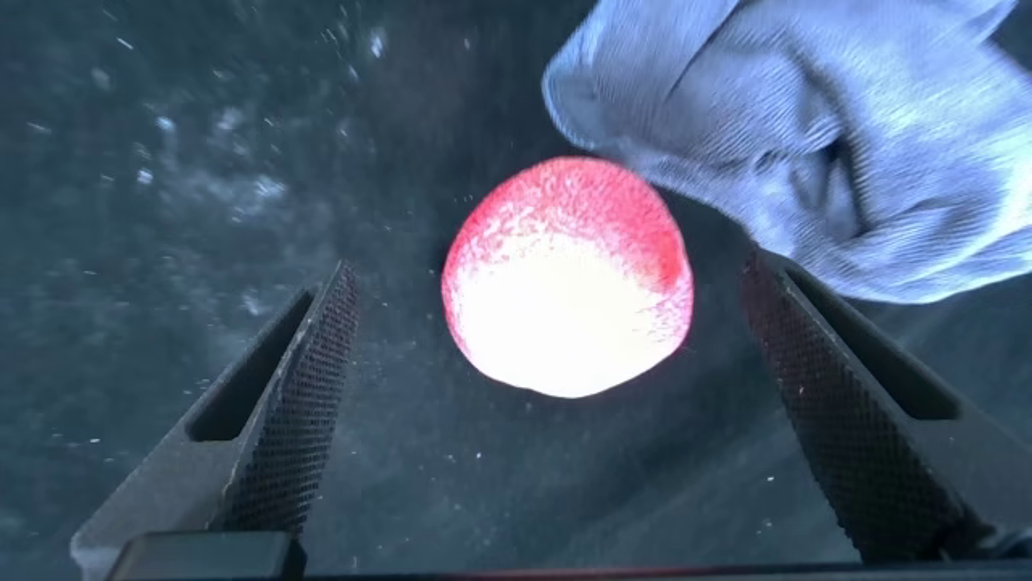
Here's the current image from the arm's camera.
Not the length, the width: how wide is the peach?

~6.2 cm

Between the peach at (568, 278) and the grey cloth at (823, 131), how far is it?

~7.6 cm

